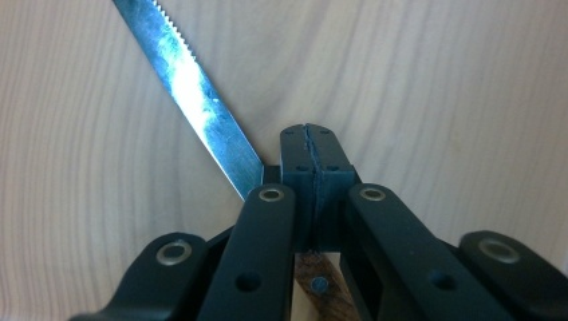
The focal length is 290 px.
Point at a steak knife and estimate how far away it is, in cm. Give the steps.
Pixel: (194, 87)
Edge pixels: (175, 101), (209, 80)
Apparent span = sqrt((209 - 175)^2 + (101 - 80)^2) = 40 px
Real span: about 1.5 cm
Distance = focal length * real span / apparent span = 290 * 1.5 / 40 = 10.9 cm
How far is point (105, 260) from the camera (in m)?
0.115
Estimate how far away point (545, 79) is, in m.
0.106
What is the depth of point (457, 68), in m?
0.107
